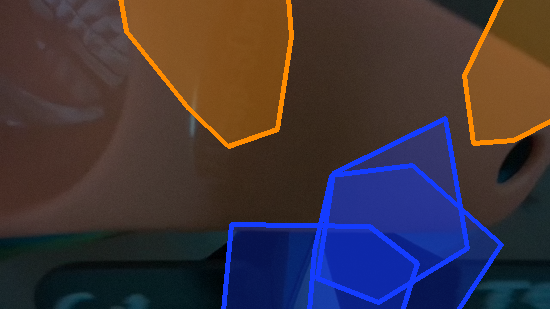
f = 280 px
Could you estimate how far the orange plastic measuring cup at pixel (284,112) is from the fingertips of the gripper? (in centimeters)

That's about 5.6cm.

